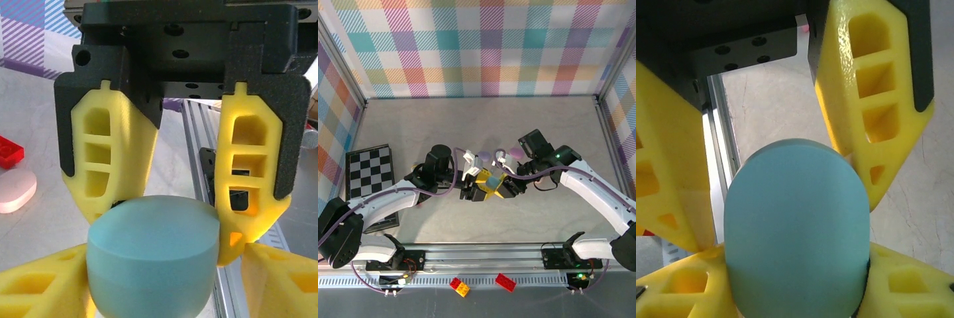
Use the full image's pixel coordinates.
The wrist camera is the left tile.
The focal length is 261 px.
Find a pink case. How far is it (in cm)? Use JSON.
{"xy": [10, 190], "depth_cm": 30.2}
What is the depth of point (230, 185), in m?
0.087
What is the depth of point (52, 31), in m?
0.576
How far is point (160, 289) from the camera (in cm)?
6.6
